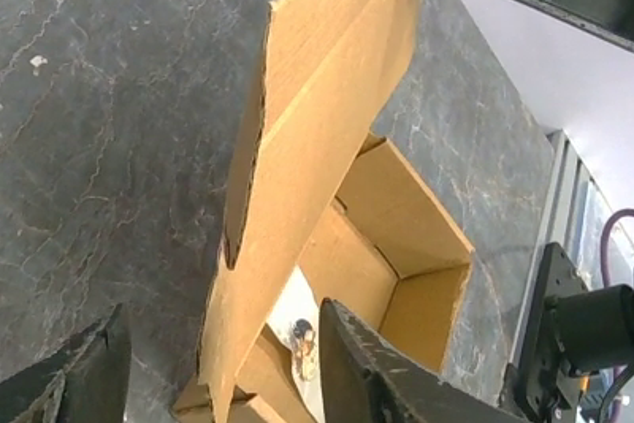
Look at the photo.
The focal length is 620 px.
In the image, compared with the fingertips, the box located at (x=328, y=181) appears higher.
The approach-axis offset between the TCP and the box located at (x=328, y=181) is 4.3 inches.
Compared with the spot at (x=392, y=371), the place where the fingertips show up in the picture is higher.
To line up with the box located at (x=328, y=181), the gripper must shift right.
